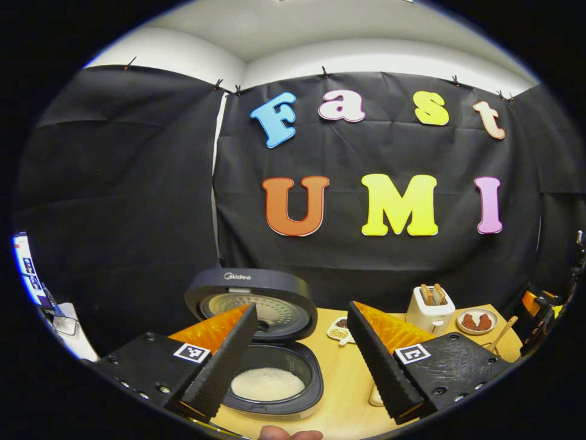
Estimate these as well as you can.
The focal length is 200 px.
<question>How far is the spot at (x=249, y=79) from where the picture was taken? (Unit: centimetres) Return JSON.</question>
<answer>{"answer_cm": 92.6}</answer>
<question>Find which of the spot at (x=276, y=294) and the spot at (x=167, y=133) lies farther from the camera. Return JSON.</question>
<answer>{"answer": "spot at (x=167, y=133)"}</answer>
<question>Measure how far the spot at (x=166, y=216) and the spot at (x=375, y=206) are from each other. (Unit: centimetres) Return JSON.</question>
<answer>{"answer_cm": 91.4}</answer>
